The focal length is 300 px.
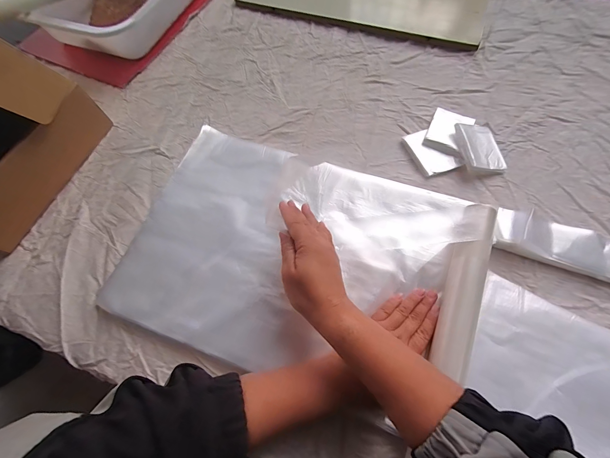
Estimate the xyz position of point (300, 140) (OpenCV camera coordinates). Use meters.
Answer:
(-0.008, -0.147, 0.494)

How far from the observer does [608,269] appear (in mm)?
366

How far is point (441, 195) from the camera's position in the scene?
0.42 metres

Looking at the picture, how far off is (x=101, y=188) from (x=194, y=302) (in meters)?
0.25

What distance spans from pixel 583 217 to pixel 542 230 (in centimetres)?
8.5

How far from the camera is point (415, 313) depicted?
357 mm

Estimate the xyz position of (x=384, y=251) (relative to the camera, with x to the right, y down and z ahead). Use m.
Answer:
(0.105, 0.029, 0.393)

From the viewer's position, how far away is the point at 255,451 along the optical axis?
12.91 inches

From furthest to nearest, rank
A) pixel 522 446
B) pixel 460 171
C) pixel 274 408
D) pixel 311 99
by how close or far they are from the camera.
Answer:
pixel 311 99 → pixel 460 171 → pixel 274 408 → pixel 522 446

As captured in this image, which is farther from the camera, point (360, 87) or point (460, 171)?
point (360, 87)

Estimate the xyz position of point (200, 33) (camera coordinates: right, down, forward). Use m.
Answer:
(-0.212, -0.399, 0.603)

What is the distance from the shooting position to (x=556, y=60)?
535 mm

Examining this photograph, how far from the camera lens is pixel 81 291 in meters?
0.40

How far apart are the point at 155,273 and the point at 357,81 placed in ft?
1.53

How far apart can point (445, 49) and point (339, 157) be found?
0.32 m

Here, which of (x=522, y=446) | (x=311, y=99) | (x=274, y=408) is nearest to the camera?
(x=522, y=446)

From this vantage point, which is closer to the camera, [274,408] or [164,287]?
[274,408]

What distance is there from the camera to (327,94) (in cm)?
53.1

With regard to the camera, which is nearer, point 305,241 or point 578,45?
point 305,241

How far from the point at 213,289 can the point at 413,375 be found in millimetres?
250

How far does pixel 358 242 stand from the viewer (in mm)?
395

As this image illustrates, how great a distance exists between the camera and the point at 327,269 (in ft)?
1.01

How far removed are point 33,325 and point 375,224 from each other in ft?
1.59
